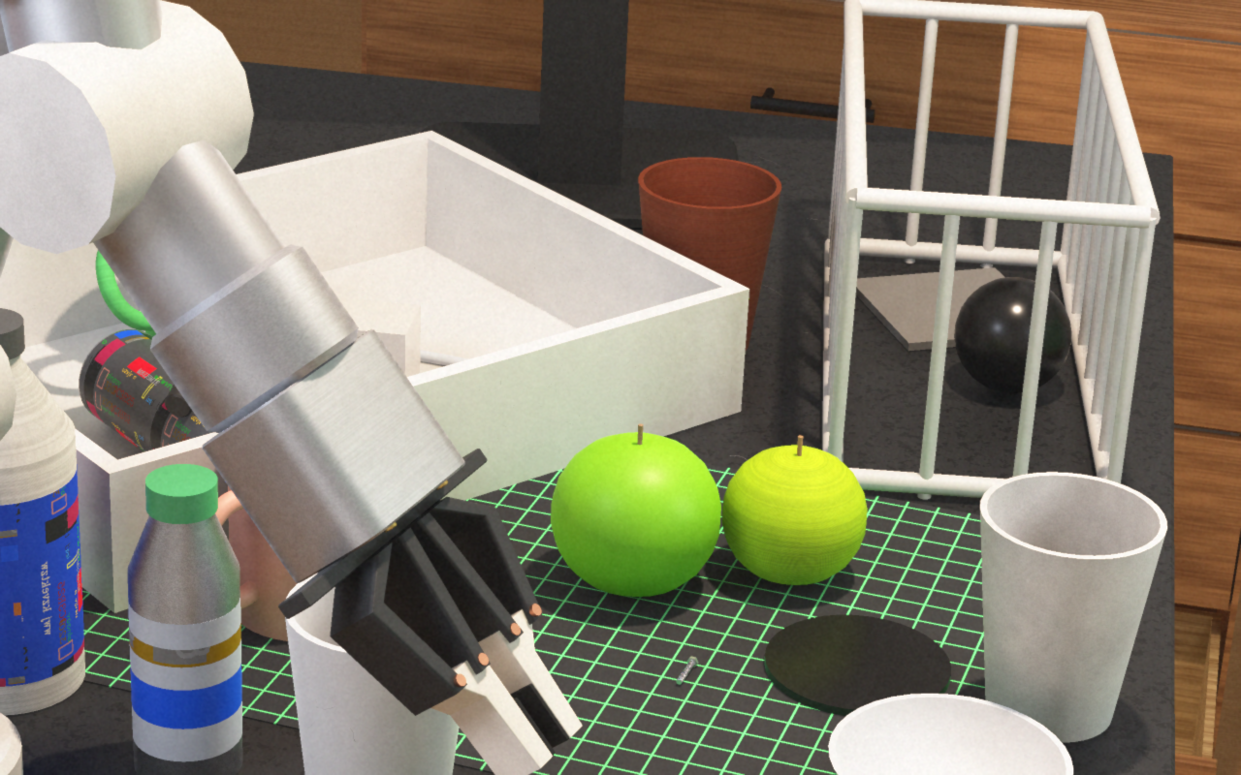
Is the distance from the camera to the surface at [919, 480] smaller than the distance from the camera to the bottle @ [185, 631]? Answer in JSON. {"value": false}
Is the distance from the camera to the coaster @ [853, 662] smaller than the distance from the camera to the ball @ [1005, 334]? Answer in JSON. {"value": true}
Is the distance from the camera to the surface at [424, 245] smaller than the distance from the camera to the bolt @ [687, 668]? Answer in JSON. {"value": false}
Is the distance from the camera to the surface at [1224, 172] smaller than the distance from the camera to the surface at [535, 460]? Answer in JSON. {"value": false}
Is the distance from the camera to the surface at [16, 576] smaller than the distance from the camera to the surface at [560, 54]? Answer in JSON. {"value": true}
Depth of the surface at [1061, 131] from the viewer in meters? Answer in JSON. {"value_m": 2.28}
